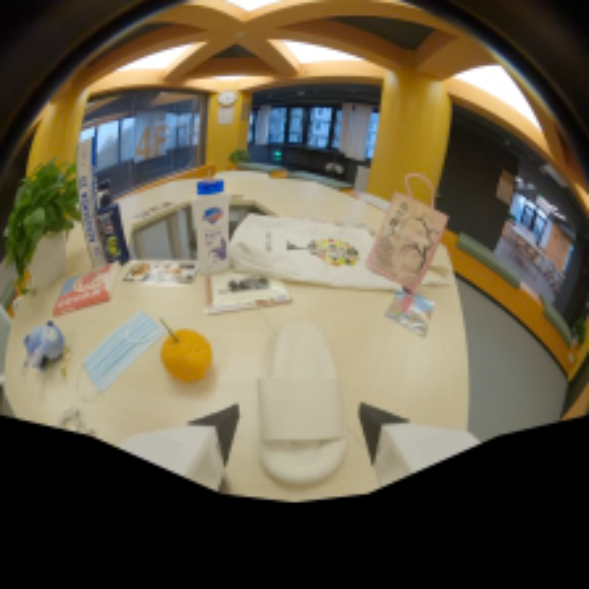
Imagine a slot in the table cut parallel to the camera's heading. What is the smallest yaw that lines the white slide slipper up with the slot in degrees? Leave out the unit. 7
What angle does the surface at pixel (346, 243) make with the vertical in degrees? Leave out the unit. 87
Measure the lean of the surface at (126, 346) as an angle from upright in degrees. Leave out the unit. 90
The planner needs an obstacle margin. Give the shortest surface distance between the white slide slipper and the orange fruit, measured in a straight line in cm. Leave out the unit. 7.1
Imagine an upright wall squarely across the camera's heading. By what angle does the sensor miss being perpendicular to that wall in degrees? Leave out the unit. 51
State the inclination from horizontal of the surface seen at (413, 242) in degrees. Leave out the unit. 68
